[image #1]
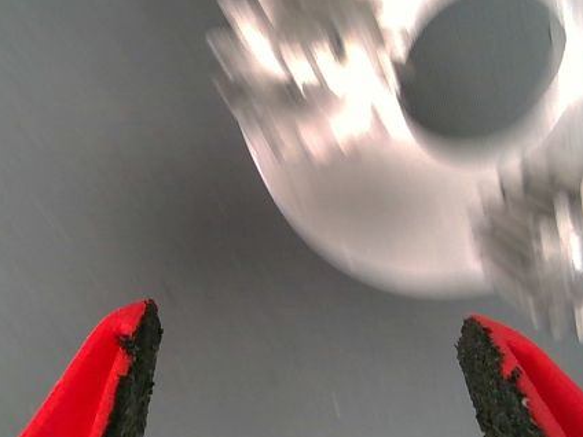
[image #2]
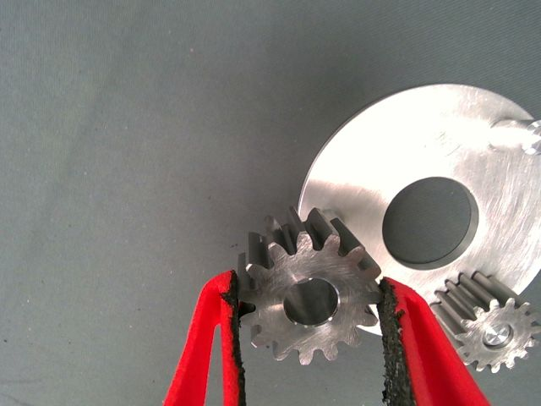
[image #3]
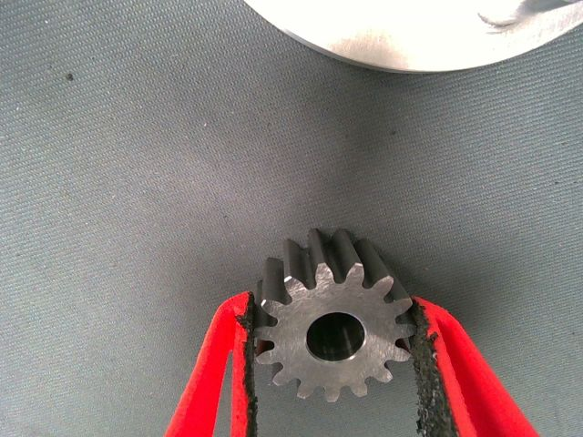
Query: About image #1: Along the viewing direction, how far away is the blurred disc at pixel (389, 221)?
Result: ~0.16 m
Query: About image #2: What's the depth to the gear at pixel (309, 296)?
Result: ~0.10 m
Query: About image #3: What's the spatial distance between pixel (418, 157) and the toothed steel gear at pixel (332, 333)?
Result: ~0.05 m
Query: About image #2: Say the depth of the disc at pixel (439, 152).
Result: ~0.15 m
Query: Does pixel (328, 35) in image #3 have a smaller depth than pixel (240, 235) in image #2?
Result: yes
